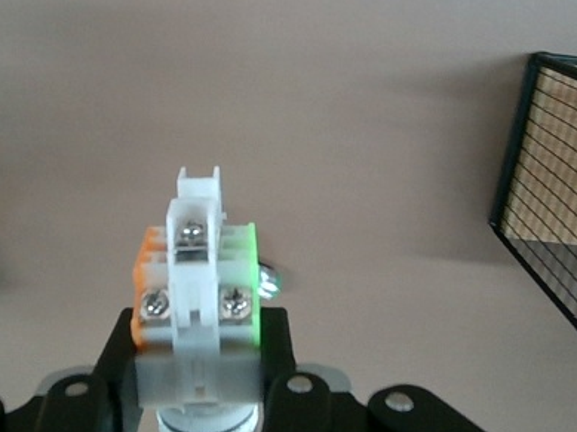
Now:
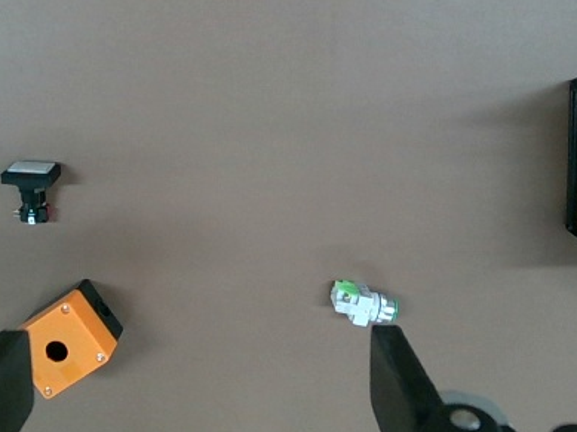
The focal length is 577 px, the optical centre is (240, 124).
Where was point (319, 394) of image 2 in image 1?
hidden
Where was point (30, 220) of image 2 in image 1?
out of view
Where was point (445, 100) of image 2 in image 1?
[375, 56]
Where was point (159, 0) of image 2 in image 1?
out of view
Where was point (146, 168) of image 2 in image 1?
[3, 87]
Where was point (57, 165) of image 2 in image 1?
out of view
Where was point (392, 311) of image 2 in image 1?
[273, 288]
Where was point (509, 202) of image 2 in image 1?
[429, 185]
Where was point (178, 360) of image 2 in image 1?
[32, 303]
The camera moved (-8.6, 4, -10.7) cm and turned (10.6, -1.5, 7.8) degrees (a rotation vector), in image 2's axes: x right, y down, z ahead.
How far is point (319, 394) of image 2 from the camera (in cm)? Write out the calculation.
In image 1: hidden, so can't triangulate
Depth ≈ 61.4 cm
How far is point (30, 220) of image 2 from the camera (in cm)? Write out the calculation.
In image 1: out of view, so can't triangulate
Depth ≈ 58.3 cm
